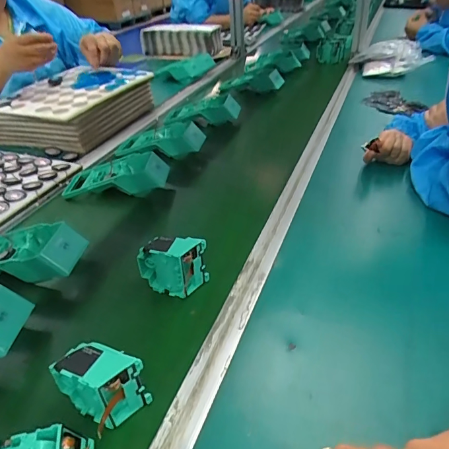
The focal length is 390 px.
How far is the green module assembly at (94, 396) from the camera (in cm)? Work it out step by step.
Edge pixels: (78, 345), (129, 417)
Real size ≈ 8.5 cm
Size in the image = √((129 − 78)² + (417 − 345)²) = 88 px
Distance = focal length × real size ÷ size in the image = 390 × 8.5 ÷ 88 = 37.7 cm
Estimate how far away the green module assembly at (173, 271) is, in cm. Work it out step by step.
Edge pixels: (139, 273), (209, 273)
Real size ≈ 9.0 cm
Size in the image = 209 − 139 = 70 px
Distance = focal length × real size ÷ size in the image = 390 × 9.0 ÷ 70 = 50.1 cm
